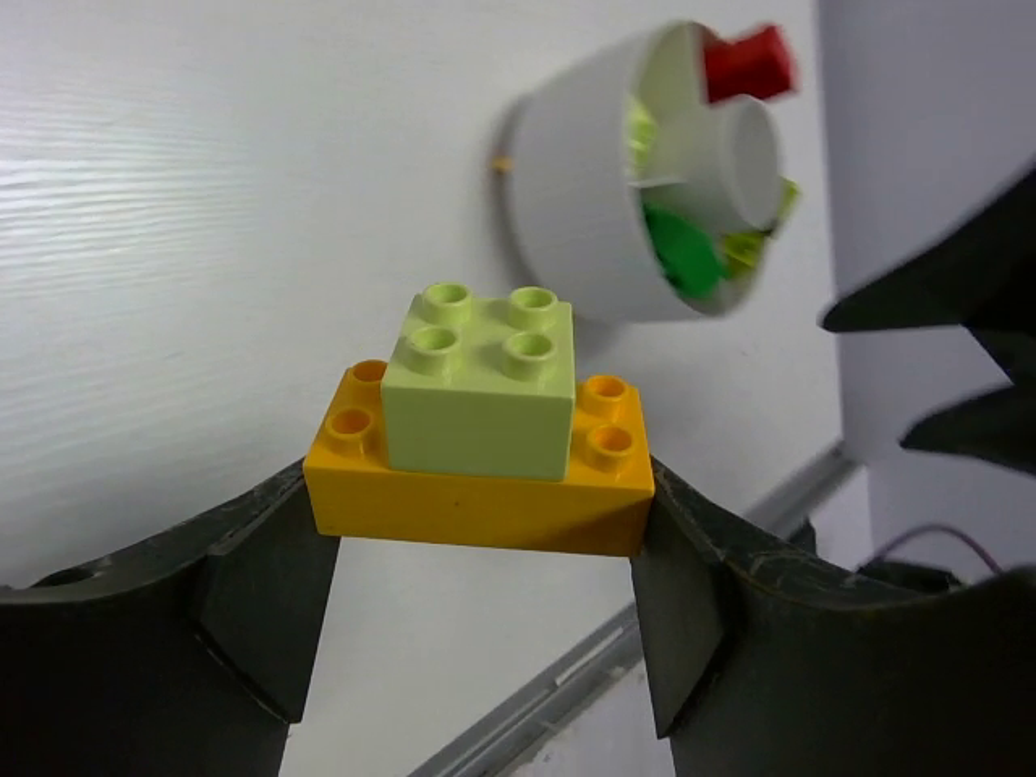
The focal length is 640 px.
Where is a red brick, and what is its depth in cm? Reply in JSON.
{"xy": [748, 65], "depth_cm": 31.6}
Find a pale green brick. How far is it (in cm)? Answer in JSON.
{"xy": [483, 389], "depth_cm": 10.1}
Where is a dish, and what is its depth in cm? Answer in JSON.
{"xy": [559, 195], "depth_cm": 30.4}
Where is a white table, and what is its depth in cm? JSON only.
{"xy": [195, 242], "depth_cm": 24.0}
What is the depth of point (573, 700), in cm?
40.8
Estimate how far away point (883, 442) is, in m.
0.770
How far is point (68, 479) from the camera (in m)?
0.214
